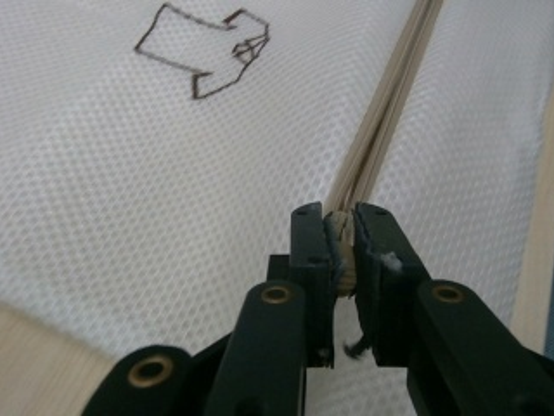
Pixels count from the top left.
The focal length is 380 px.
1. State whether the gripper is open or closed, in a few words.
Nearly closed
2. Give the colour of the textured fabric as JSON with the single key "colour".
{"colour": "white"}
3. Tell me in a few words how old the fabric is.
Can't tell from the photo
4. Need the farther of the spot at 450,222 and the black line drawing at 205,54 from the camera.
the black line drawing at 205,54
